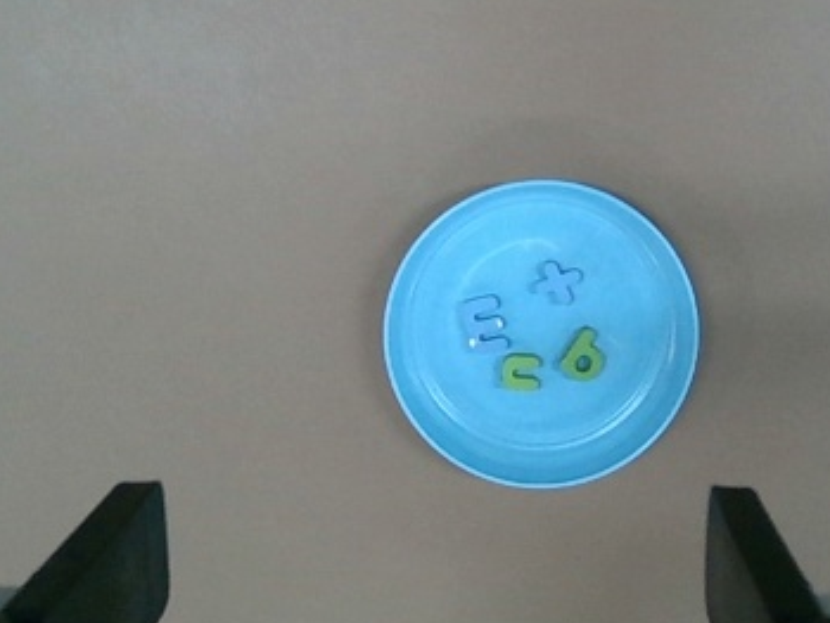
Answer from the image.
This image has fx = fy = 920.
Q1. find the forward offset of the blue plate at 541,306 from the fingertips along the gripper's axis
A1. About 43 centimeters.

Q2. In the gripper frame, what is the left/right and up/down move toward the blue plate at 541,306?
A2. 4 centimeters to the right / 5 centimeters down.

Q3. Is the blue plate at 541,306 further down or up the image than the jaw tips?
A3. Up.

